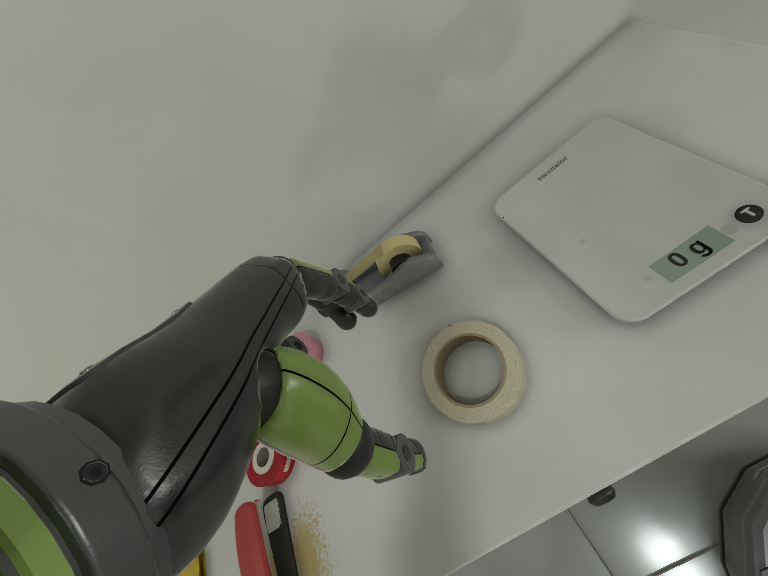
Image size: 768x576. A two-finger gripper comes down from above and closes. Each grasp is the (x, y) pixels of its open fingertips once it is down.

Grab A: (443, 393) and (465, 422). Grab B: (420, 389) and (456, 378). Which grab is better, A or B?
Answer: B

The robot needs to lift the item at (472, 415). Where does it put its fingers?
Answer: [[445, 424], [463, 391]]

